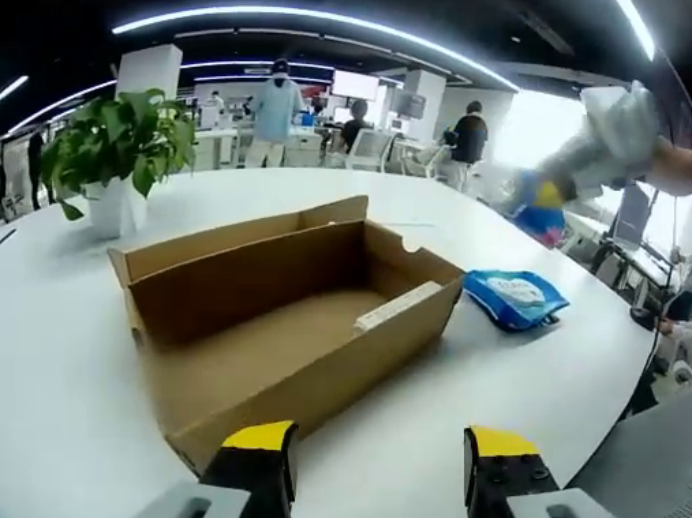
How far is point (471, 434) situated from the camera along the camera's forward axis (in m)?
0.086

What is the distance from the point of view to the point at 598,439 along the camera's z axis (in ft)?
0.569

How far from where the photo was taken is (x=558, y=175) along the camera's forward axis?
240mm

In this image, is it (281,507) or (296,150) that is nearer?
(281,507)

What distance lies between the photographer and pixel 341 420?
0.694ft

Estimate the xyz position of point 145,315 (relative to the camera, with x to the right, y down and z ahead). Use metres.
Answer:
(-0.186, 0.044, 0.213)

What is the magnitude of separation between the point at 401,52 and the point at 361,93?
2.177m

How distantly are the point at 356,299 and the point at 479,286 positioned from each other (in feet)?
0.560

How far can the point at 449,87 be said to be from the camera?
485.8 centimetres

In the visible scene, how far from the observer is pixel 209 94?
489.4 cm

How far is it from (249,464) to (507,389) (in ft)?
0.921

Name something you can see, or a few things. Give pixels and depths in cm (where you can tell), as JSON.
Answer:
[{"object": "blue soft pack", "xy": [515, 296], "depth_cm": 34.9}, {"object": "round white table", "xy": [41, 390]}, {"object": "open shoe box", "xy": [290, 306], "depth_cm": 33.6}]

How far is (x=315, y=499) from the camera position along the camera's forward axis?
147 mm

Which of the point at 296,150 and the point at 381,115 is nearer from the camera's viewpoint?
the point at 296,150

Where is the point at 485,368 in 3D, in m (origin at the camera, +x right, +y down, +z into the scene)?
(0.154, 0.121, 0.276)

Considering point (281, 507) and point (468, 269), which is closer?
point (281, 507)

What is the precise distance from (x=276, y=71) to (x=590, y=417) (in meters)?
2.919

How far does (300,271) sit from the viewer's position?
1.091 feet
